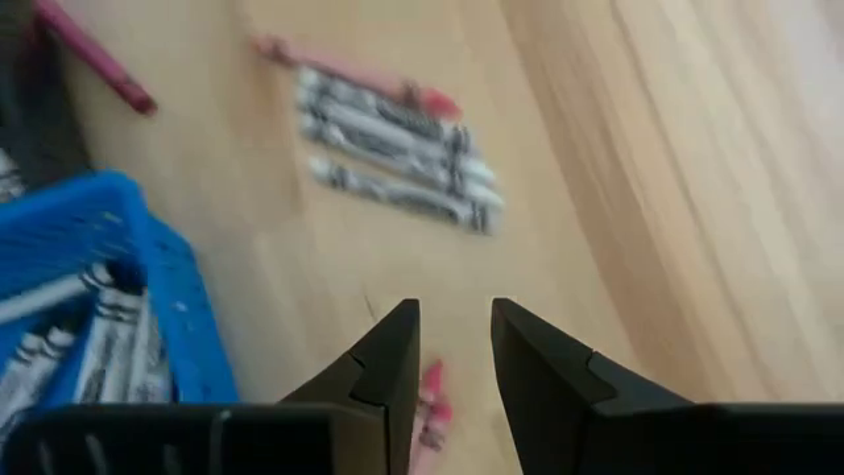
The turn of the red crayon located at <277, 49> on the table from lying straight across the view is 20 degrees.
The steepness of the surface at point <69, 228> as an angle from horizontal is 80 degrees.
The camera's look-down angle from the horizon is 82 degrees.
